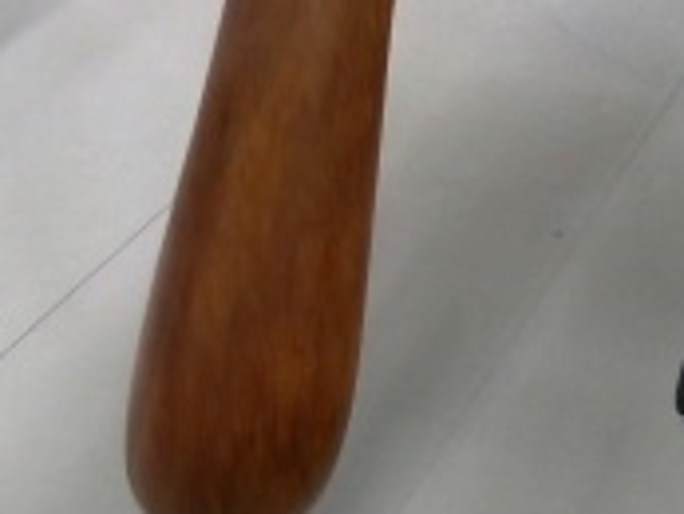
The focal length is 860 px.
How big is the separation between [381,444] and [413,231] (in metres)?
0.066

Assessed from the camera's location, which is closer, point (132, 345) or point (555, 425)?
point (132, 345)

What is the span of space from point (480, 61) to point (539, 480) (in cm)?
14.4

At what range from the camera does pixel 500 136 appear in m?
0.275

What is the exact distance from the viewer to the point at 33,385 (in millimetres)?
185

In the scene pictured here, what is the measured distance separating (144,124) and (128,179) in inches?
0.80

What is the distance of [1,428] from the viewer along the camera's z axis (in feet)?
0.583

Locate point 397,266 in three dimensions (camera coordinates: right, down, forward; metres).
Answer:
(0.014, 0.003, 0.234)

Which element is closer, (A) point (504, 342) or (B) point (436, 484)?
(B) point (436, 484)

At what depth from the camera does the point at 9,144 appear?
0.222 m

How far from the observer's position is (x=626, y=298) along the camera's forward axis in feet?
0.821

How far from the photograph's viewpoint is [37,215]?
212 mm

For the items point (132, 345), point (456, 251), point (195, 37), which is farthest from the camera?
point (195, 37)

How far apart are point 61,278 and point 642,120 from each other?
0.197m

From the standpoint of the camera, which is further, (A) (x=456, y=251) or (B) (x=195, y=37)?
(B) (x=195, y=37)

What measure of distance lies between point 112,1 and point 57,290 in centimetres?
10.6

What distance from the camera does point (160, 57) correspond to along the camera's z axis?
25.6 centimetres

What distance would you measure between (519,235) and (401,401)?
0.227 feet

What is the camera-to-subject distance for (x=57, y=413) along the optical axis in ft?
0.602

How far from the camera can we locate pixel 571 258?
253 mm

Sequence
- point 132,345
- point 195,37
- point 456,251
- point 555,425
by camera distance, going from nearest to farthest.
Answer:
point 132,345
point 555,425
point 456,251
point 195,37

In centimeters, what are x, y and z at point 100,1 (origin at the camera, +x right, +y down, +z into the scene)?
(-7.4, -7.7, 26.2)

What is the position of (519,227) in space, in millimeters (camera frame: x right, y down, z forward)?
(50, -8, 255)
